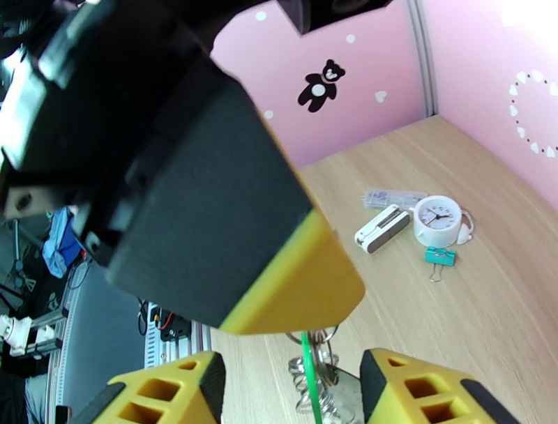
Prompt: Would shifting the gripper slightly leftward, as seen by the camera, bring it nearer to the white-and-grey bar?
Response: No.

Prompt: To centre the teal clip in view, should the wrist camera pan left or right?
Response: Right.

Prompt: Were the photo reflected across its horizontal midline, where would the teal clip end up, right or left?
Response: Right.

